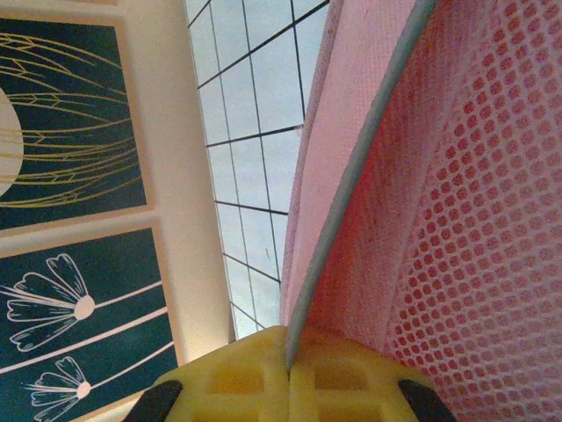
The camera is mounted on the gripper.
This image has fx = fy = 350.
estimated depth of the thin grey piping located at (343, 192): 6.3 cm
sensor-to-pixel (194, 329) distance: 69.7 cm
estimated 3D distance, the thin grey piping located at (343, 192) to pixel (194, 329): 70.1 cm
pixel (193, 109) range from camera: 64.7 cm
